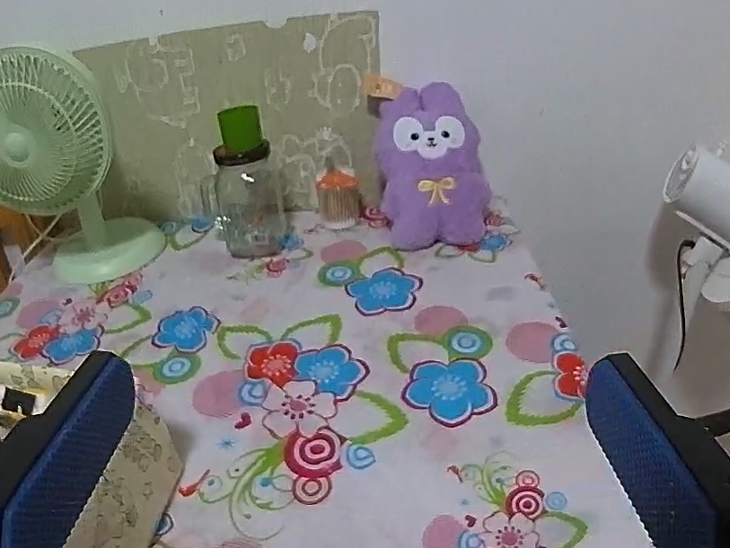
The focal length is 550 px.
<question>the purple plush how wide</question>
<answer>0.126 meters</answer>
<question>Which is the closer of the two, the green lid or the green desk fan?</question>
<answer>the green desk fan</answer>
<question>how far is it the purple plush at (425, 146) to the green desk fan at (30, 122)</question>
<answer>0.478 meters</answer>
